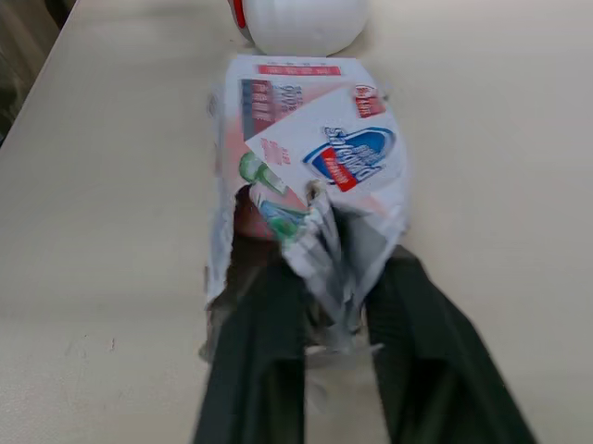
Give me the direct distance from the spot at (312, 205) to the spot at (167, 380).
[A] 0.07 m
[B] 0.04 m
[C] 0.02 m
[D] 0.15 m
A
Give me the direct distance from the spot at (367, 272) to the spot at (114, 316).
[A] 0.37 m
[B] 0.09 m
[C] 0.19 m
B
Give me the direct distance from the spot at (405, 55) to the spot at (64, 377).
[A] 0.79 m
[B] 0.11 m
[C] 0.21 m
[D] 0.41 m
C
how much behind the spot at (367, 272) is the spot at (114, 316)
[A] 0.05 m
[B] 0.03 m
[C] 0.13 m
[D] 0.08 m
A
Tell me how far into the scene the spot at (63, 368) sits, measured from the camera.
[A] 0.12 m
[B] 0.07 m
A
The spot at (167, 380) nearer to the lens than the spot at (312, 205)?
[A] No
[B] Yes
A
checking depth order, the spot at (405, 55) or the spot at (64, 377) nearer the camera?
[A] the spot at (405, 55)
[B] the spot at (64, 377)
B
